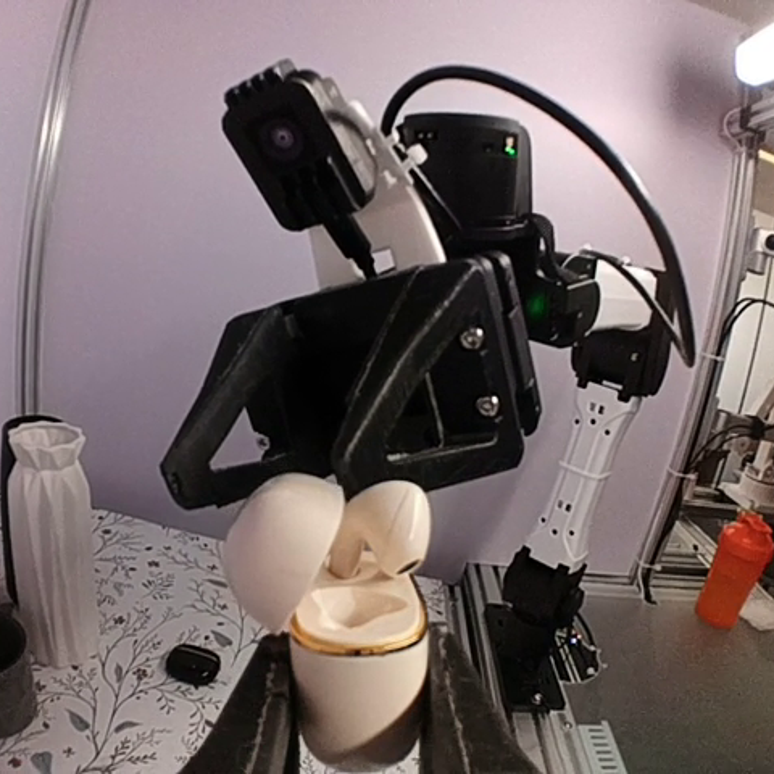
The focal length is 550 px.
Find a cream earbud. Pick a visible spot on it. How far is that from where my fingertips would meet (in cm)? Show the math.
Where the fingertips would meet: at (358, 657), depth ≈ 9.4 cm
Cream earbud: at (386, 516), depth ≈ 8.3 cm
Ahead = object depth - fingertip depth = 8.3 - 9.4 = -1.1 cm
Right of the fingertips ≈ 0.4 cm
Down from the fingertips ≈ -3.1 cm
Straight-line distance = sqrt(ahead^2 + right^2 + down^2) = sqrt((-1.1)^2 + 0.4^2 + (-3.1)^2) = 3.3 cm
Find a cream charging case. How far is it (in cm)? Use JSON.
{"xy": [357, 629], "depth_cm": 7.6}
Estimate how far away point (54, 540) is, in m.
0.41
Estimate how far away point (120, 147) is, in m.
0.71
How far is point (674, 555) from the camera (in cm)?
87.7
